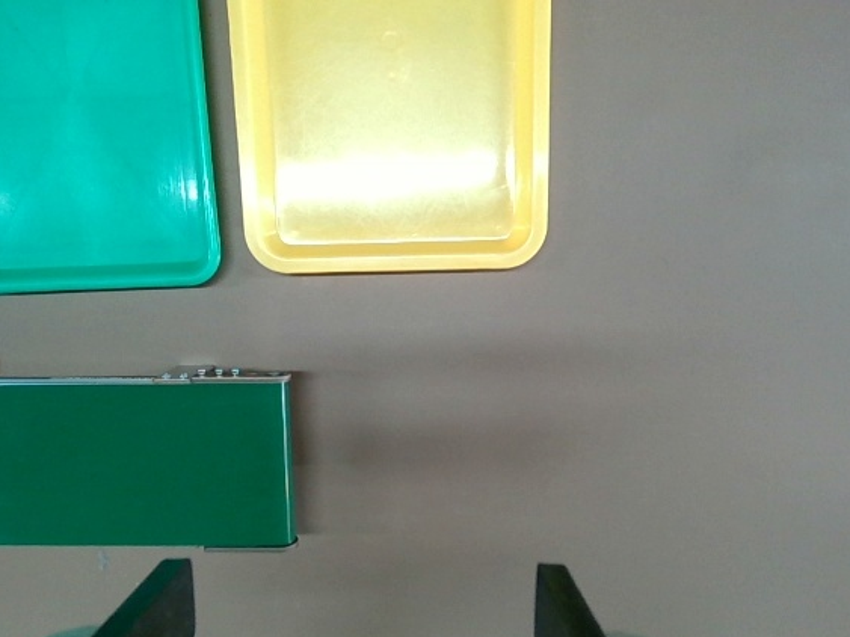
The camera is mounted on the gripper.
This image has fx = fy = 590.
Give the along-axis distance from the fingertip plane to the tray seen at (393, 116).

0.381 metres

